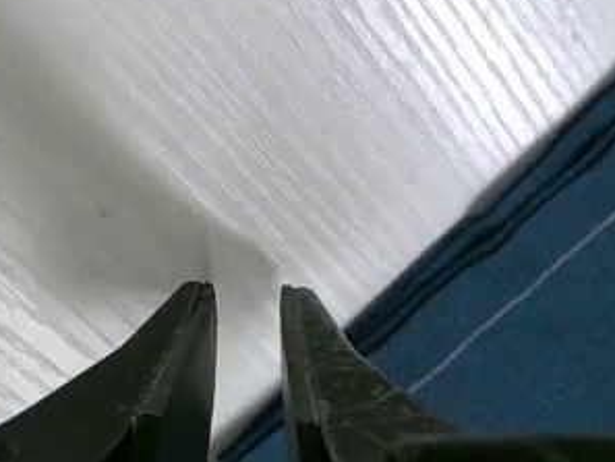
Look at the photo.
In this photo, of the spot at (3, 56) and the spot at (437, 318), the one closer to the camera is the spot at (3, 56).
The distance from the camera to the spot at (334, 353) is 4.2 inches.
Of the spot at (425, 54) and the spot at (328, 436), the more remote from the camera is the spot at (425, 54).
